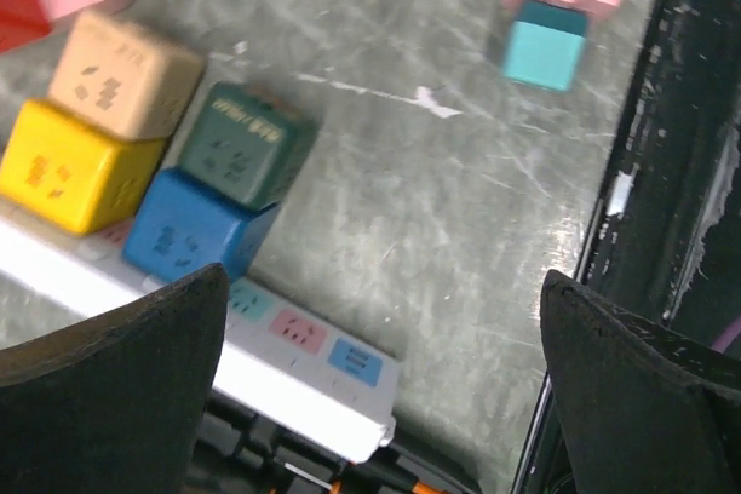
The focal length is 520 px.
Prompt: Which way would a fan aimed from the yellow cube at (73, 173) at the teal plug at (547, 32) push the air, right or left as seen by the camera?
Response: right

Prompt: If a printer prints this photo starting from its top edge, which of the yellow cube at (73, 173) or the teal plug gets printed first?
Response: the teal plug

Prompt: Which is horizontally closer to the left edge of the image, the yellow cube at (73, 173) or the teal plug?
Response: the yellow cube

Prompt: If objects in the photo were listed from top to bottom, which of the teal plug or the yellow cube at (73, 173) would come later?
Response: the yellow cube

